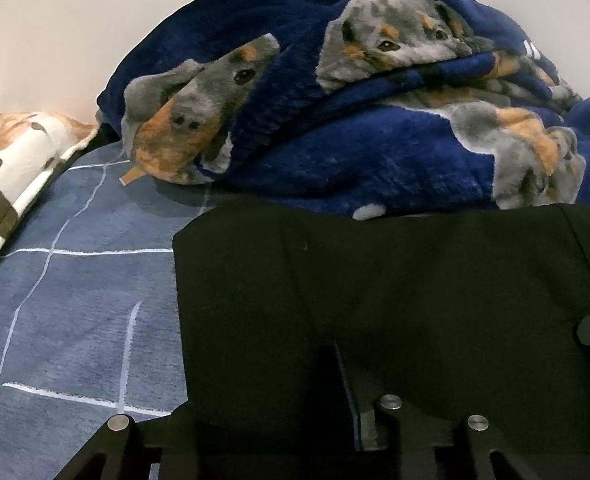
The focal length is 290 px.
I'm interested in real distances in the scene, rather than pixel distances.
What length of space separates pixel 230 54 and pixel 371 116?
97mm

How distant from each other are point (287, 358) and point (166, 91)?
0.193 m

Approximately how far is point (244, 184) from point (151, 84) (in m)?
0.112

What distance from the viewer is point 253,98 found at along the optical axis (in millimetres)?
165

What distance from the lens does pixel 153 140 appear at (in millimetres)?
178

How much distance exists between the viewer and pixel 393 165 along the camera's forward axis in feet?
0.568

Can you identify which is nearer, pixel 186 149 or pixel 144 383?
pixel 144 383

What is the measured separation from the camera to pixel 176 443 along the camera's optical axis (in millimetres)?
58

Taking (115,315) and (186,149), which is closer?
(115,315)

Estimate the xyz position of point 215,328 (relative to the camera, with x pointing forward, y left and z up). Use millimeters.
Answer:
(114, 33, -36)

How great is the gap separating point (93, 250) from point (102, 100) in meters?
0.164

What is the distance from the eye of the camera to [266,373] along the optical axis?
10.0cm

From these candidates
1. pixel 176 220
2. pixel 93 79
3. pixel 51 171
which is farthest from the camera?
pixel 93 79

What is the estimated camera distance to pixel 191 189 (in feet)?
0.764

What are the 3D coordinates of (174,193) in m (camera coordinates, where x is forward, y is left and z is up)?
(0.229, 0.100, 0.040)

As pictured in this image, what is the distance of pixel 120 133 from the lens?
21.8cm

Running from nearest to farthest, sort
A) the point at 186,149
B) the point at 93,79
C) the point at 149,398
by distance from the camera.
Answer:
the point at 149,398 → the point at 186,149 → the point at 93,79

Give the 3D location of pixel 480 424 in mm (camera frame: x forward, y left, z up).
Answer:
(61, -55, -52)

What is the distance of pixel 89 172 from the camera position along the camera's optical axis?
0.852 ft

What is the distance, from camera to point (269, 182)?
0.636 feet

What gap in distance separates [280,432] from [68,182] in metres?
0.321

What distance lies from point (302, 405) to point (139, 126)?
0.212m

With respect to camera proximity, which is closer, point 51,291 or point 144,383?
point 144,383
